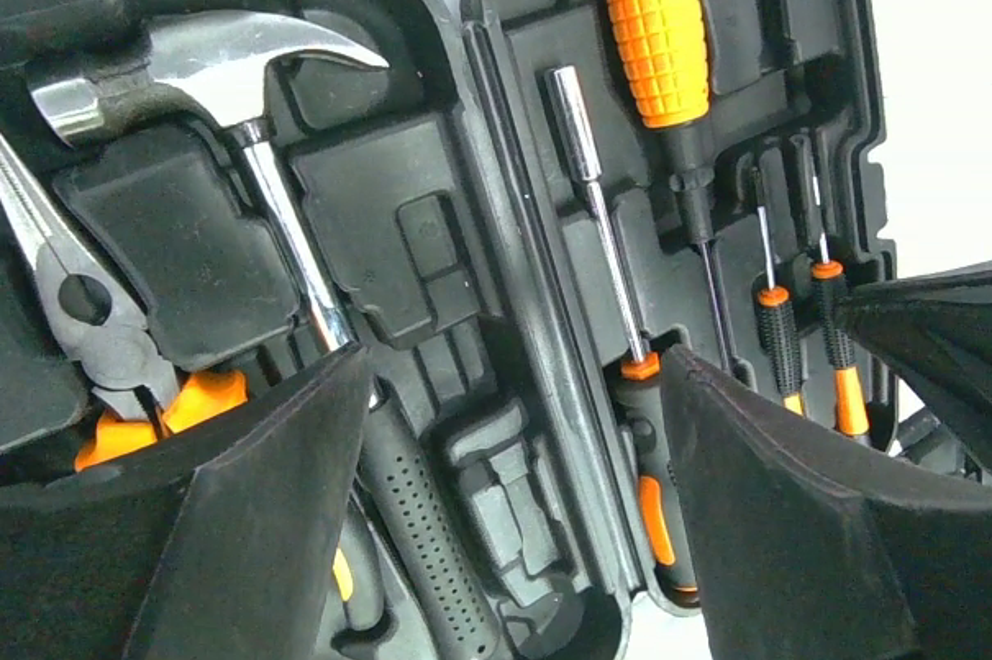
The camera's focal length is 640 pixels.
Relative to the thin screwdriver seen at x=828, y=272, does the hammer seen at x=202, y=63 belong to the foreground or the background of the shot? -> The foreground
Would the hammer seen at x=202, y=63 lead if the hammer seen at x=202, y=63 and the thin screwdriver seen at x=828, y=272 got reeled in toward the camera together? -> Yes
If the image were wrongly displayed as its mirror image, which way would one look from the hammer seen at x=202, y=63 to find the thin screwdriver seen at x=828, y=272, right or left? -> Left
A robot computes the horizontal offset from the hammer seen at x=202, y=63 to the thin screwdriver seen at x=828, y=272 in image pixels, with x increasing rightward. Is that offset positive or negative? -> Positive
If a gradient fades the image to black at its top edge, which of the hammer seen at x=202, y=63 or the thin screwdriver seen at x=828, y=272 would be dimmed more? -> The hammer
